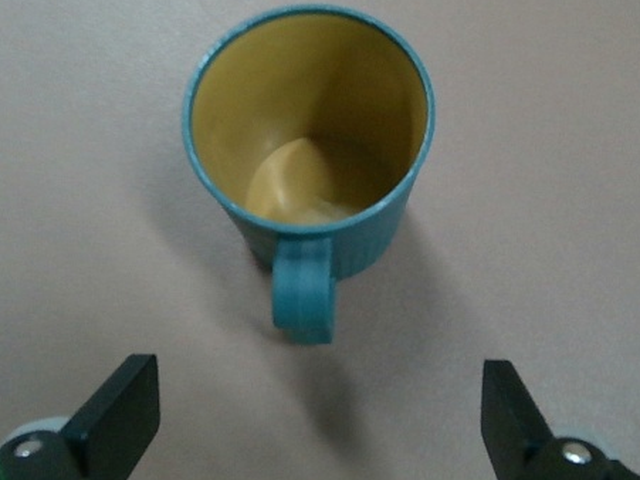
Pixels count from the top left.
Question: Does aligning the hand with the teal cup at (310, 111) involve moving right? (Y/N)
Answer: N.

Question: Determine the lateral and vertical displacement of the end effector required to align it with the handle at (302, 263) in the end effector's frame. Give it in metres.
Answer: Move the gripper 0.006 m to the left and 0.037 m up.

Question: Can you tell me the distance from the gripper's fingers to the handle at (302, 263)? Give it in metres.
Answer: About 0.038 m straight-line.

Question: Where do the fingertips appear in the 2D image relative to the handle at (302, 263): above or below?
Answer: The fingertips appear below the handle at (302, 263) in the 2D image.

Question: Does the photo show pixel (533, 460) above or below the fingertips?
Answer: Pixel (533, 460) appears below the fingertips in the photo.

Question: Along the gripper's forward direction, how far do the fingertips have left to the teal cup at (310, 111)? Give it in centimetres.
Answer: The teal cup at (310, 111) is 9.9 cm ahead.

